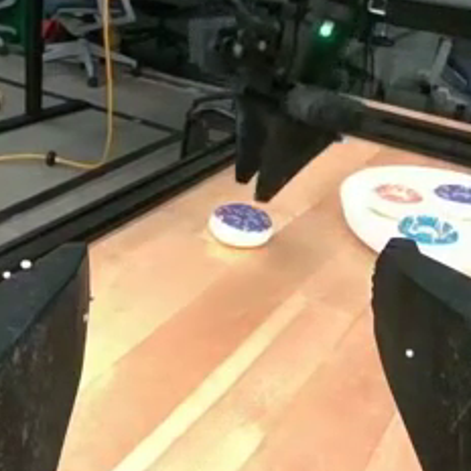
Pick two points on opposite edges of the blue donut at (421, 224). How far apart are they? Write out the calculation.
Real size ≈ 4.8 cm
Opposite edges: (398, 230), (457, 230)
Apparent size = 457 − 398 = 59 px
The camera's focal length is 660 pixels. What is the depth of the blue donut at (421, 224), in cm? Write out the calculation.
Depth = focal length × real size / apparent size = 660 × 4.8 / 59 = 53.7 cm
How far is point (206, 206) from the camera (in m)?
0.579
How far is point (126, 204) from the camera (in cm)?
54.4
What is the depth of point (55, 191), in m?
2.566
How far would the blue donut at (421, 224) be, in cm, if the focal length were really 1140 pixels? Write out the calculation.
Depth = focal length × real size / apparent size = 1140 × 4.8 / 59 = 92.7 cm
